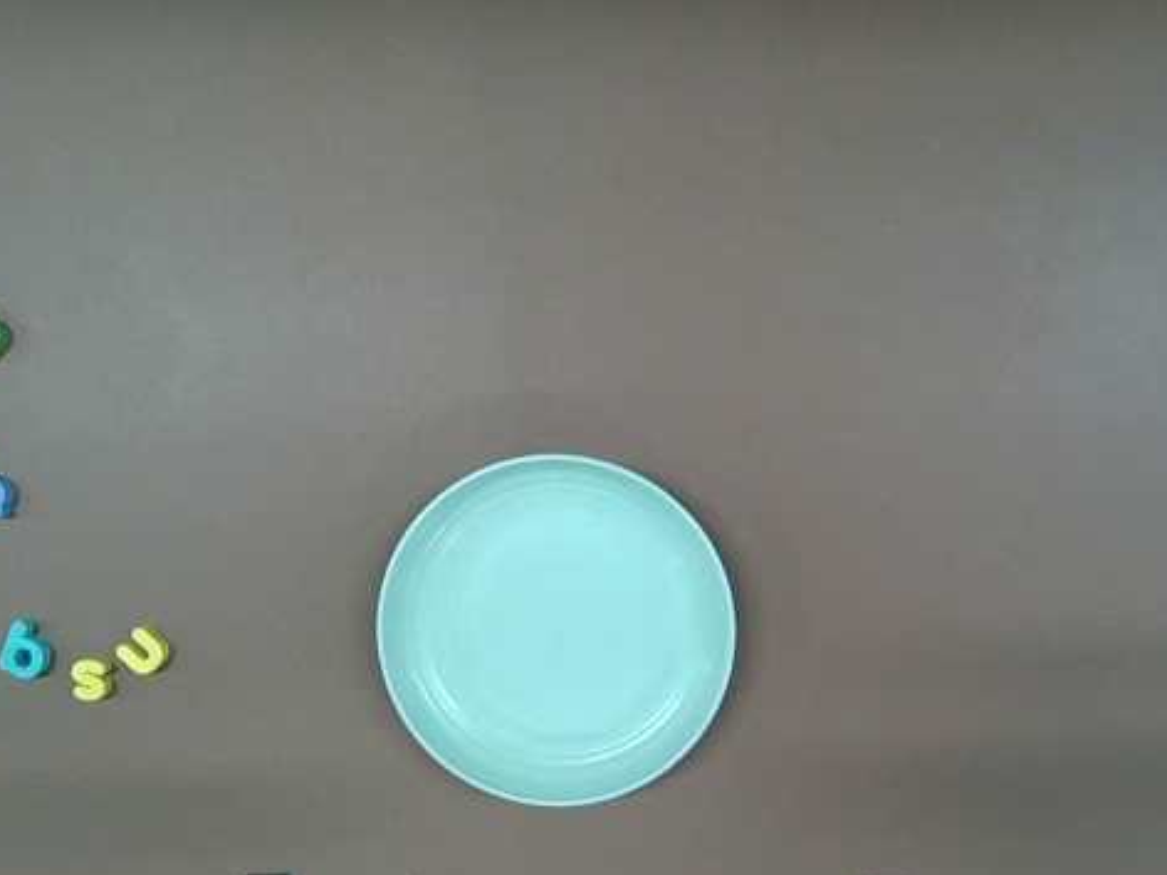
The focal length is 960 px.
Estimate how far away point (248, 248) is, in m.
0.54
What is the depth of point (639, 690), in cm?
55.4
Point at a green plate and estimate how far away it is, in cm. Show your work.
Pixel: (557, 629)
Edge pixels: (377, 631), (738, 631)
Span in the image = 738 - 377 = 361 px
Actual span: about 20.1 cm
Distance from the camera = focal length * actual span / span in the image = 960 * 20.1 / 361 = 53.5 cm
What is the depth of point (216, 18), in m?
0.52
